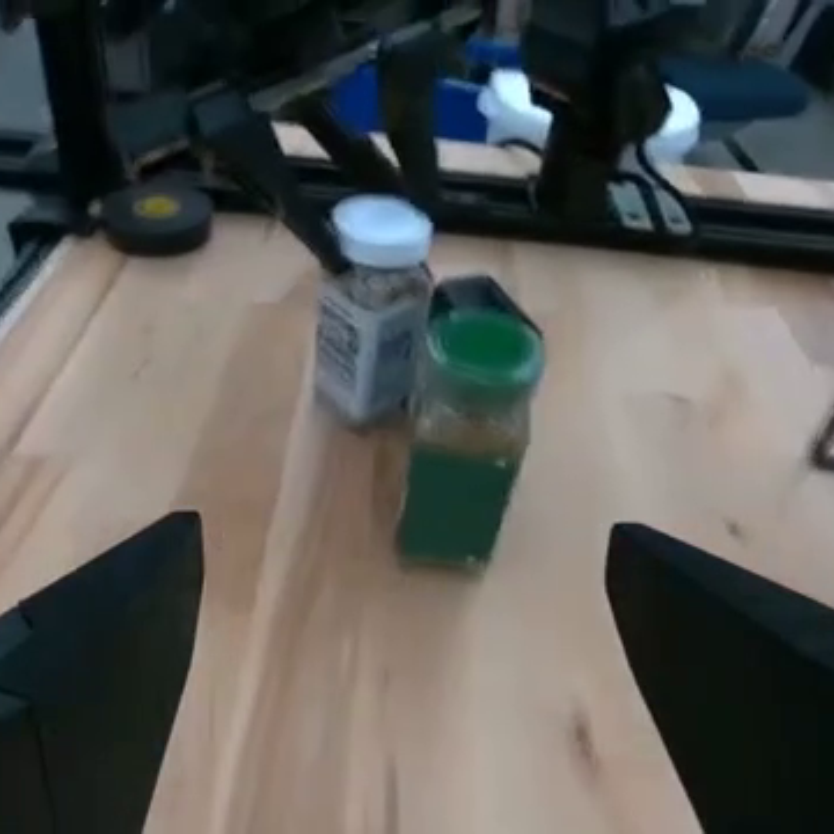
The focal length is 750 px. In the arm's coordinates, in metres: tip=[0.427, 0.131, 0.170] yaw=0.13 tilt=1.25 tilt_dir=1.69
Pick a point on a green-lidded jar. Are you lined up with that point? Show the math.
Green-lidded jar: at (471, 441)
Spot straight below the gripper: below the image
Error right in the image ≈ 0.040 m
Error up in the image ≈ 0.134 m
Image right, in the arm's axes = (cos(yaw), sin(yaw)) = (cos(0.13), sin(0.13)) = (0.992, 0.130)
Image up, in the arm's axes = (-sin(yaw), cos(yaw)) = (-0.130, 0.992)
Move = error right · image right + error up · image up = 0.040 · (0.992, 0.130) + 0.134 · (-0.130, 0.992) = (0.022, 0.138) m
Target = tip + move = (0.427, 0.131) + (0.022, 0.138) = (0.449, 0.269) m
Length of the move = √(0.022² + 0.138²) = 0.140 m
Lined up (within 0.02 m)? 0.140 ≥ 0.02, so no
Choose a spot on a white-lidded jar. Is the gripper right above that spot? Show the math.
White-lidded jar: at (369, 302)
Spot straight below the gripper: below the image
Error right in the image ≈ 0.006 m
Error up in the image ≈ 0.229 m
Image right, in the arm's axes = (cos(yaw), sin(yaw)) = (cos(0.13), sin(0.13)) = (0.992, 0.130)
Image up, in the arm's axes = (-sin(yaw), cos(yaw)) = (-0.130, 0.992)
Move = error right · image right + error up · image up = 0.006 · (0.992, 0.130) + 0.229 · (-0.130, 0.992) = (-0.024, 0.228) m
Target = tip + move = (0.427, 0.131) + (-0.024, 0.228) = (0.403, 0.359) m
Length of the move = √((-0.024)² + 0.228²) = 0.229 m
Lined up (within 0.02 m)? 0.229 ≥ 0.02, so no
